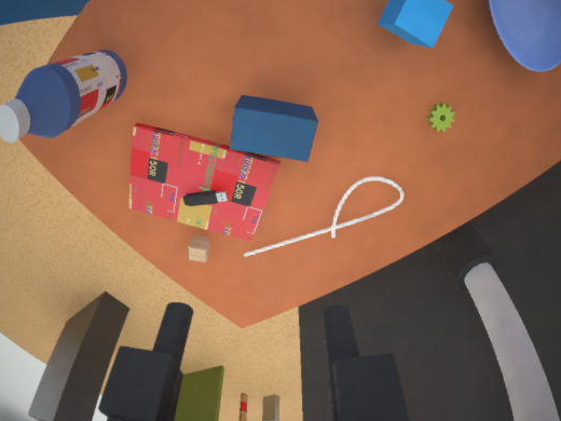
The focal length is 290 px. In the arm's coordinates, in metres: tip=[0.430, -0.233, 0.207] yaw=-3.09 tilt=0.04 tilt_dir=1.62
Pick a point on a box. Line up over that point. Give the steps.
Box: at (273, 127)
Where the gripper would land: (269, 137)
Error right in the image ≈ 0.005 m
Error up in the image ≈ 0.029 m
Image right, in the arm's axes = (cos(yaw), sin(yaw)) = (cos(-3.09), sin(-3.09)) = (-0.999, -0.052)
Image up, in the arm's axes = (-sin(yaw), cos(yaw)) = (0.052, -0.999)
Move = error right × image right + error up × image up = 0.005 × (-0.999, -0.052) + 0.029 × (0.052, -0.999) = (-0.003, -0.029) m
New position = tip + move = (0.430, -0.233) + (-0.003, -0.029) = (0.427, -0.262) m
Length of the move = √((-0.003)² + (-0.029)²) = 0.029 m
Lined up before moving (within 0.02 m)? 0.029 ≥ 0.02, so no
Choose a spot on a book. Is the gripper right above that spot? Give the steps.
Book: at (199, 170)
Where the gripper would land: (269, 137)
Error right in the image ≈ -0.080 m
Error up in the image ≈ -0.033 m
Image right, in the arm's axes = (cos(yaw), sin(yaw)) = (cos(-3.09), sin(-3.09)) = (-0.999, -0.052)
Image up, in the arm's axes = (-sin(yaw), cos(yaw)) = (0.052, -0.999)
Move = error right × image right + error up × image up = -0.080 × (-0.999, -0.052) + (-0.033) × (0.052, -0.999) = (0.078, 0.037) m
New position = tip + move = (0.430, -0.233) + (0.078, 0.037) = (0.508, -0.196) m
Length of the move = √(0.078² + 0.037²) = 0.086 m
Lined up (within 0.02 m)? 0.086 ≥ 0.02, so no
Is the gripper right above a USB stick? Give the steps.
USB stick: at (205, 198)
Where the gripper would land: (269, 137)
Error right in the image ≈ -0.074 m
Error up in the image ≈ -0.064 m
Image right, in the arm's axes = (cos(yaw), sin(yaw)) = (cos(-3.09), sin(-3.09)) = (-0.999, -0.052)
Image up, in the arm's axes = (-sin(yaw), cos(yaw)) = (0.052, -0.999)
Move = error right × image right + error up × image up = -0.074 × (-0.999, -0.052) + (-0.064) × (0.052, -0.999) = (0.071, 0.068) m
New position = tip + move = (0.430, -0.233) + (0.071, 0.068) = (0.501, -0.165) m
Length of the move = √(0.071² + 0.068²) = 0.098 m
Lined up (within 0.02 m)? 0.098 ≥ 0.02, so no
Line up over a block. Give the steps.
Block: at (415, 14)
Where the gripper would land: (269, 137)
Error right in the image ≈ 0.126 m
Error up in the image ≈ 0.140 m
Image right, in the arm's axes = (cos(yaw), sin(yaw)) = (cos(-3.09), sin(-3.09)) = (-0.999, -0.052)
Image up, in the arm's axes = (-sin(yaw), cos(yaw)) = (0.052, -0.999)
Move = error right × image right + error up × image up = 0.126 × (-0.999, -0.052) + 0.140 × (0.052, -0.999) = (-0.119, -0.146) m
New position = tip + move = (0.430, -0.233) + (-0.119, -0.146) = (0.311, -0.379) m
Length of the move = √((-0.119)² + (-0.146)²) = 0.188 m
Lined up before moving (within 0.02 m)? 0.188 ≥ 0.02, so no
